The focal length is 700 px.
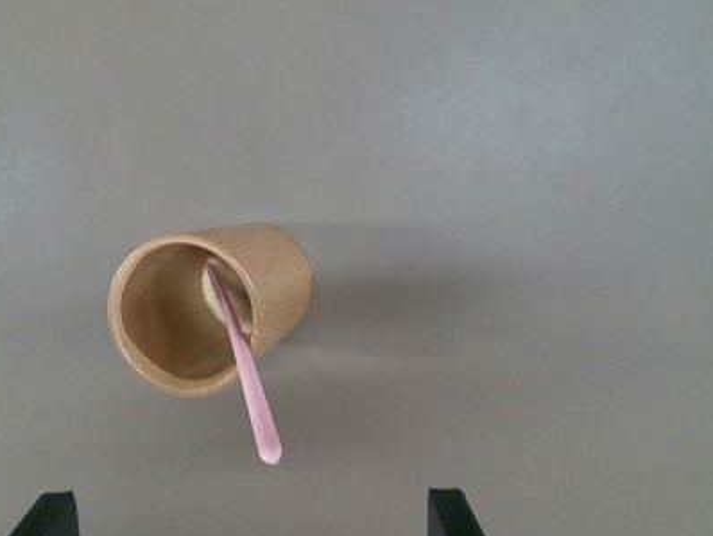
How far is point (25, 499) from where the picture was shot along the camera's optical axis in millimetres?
510

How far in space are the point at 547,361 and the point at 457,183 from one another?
0.125 m

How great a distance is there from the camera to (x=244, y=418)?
47.9cm

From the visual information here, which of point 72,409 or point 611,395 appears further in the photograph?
point 72,409

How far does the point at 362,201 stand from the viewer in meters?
0.451

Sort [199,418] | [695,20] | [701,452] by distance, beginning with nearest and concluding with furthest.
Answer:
[695,20], [701,452], [199,418]

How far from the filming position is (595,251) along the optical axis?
43.7 cm

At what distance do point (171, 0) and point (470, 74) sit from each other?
0.202 meters

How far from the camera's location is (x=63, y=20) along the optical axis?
0.460m

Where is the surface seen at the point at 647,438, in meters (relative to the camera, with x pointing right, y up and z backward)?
(0.180, -0.106, -0.447)

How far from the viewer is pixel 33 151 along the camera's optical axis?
47.5 centimetres

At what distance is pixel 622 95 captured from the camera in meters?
0.424

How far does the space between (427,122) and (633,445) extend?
24.0 centimetres

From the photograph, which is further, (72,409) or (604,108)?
(72,409)

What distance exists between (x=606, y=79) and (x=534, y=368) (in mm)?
181

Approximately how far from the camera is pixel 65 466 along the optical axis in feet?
1.647

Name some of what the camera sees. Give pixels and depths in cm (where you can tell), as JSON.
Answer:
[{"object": "cup", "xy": [208, 307]}, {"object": "chopstick", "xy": [246, 384], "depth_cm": 31.1}]

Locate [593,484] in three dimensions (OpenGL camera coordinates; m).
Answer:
(0.150, -0.138, -0.455)
